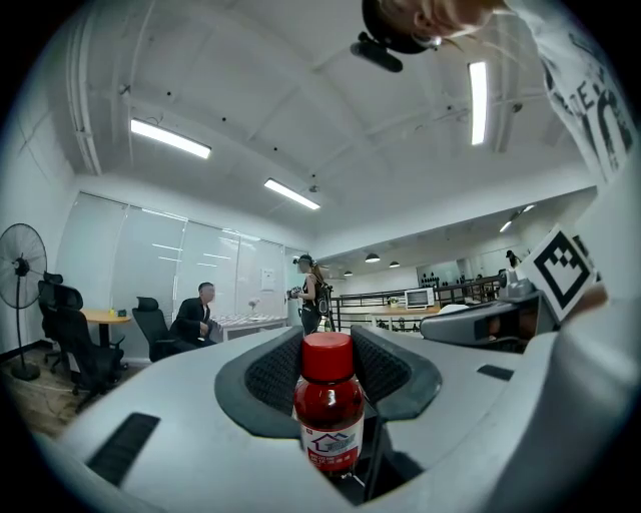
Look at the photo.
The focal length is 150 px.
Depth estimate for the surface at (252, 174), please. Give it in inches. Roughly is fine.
Approximately 114 inches.
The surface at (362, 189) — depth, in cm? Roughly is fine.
Approximately 379 centimeters.
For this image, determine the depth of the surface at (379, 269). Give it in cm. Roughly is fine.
Approximately 551 centimeters.
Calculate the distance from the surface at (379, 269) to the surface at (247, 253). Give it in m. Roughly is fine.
Approximately 4.49 meters.
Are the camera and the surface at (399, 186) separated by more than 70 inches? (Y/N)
Y.
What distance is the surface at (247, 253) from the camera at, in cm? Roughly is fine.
Approximately 298 centimeters.
